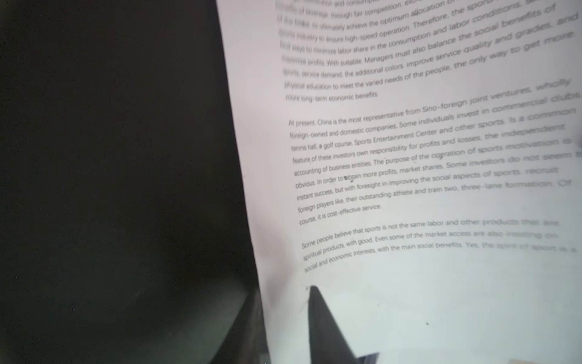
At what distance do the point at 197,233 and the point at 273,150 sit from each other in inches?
2.17

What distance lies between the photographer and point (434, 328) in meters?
0.12

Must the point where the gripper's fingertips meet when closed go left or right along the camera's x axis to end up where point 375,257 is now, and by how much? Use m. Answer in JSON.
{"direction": "right", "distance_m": 0.053}

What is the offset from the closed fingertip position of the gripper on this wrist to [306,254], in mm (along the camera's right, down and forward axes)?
(12, -13, 18)

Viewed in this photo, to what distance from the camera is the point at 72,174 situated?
84 mm

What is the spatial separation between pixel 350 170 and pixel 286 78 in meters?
0.06

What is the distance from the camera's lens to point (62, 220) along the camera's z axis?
0.08m

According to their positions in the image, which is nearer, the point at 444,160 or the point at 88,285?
the point at 88,285

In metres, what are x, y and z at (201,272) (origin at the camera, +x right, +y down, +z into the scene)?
(-0.044, 0.044, 0.105)

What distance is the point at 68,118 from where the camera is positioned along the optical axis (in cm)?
8.3

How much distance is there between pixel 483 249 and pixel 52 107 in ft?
0.71

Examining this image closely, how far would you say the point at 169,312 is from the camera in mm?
101

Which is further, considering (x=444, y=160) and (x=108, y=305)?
(x=444, y=160)

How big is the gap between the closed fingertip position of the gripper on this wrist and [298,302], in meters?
0.02

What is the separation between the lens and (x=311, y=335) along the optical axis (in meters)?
0.08

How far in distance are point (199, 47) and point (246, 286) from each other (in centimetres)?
11.8

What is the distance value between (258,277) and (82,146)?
0.10 m

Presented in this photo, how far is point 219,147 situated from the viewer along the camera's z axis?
105 mm

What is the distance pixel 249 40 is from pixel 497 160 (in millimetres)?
142

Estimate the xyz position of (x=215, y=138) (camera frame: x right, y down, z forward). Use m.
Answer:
(-0.036, -0.020, 0.104)

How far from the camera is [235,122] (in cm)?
10.1

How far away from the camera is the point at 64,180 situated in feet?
0.27

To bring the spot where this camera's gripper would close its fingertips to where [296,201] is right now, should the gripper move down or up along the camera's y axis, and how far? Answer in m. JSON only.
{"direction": "up", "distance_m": 0.040}

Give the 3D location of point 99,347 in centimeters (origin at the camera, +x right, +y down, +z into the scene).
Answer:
(-8.3, 7.0, 9.1)
